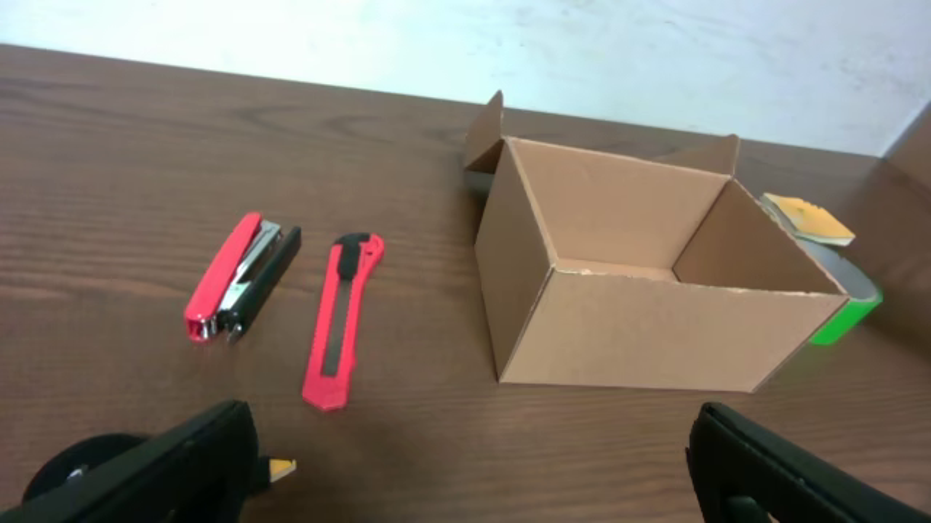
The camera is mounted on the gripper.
How far should I advance the hand so its fingertips are level with the red utility knife at (357, 252)? Report lengths in centimetres. No need to be exact. Leave out the unit.
24
how far sideways is the red utility knife at (357, 252) from the tool tip
Report lengths in centimetres. No need to be exact.
8 to the left
